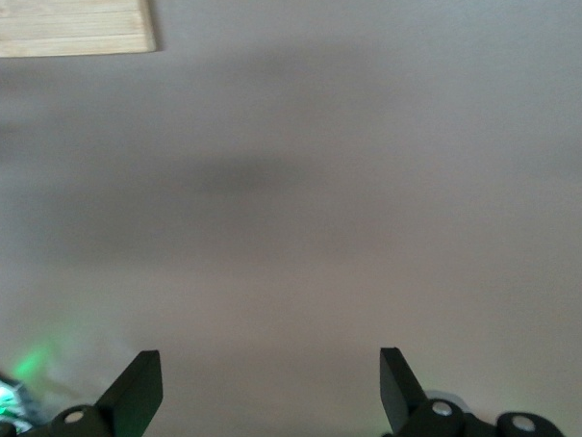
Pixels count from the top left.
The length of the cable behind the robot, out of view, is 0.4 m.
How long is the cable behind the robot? The cable is 0.4 m long.
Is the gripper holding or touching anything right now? No, there is nothing between its fingers.
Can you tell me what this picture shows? Two black gripper fingers reach in from the bottom over a plain greyish surface, with a piece of light wood in the top left corner and a green glow at the lower left.
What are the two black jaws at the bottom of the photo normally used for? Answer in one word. Gripping
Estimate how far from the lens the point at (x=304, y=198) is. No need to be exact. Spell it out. forty-seven centimetres
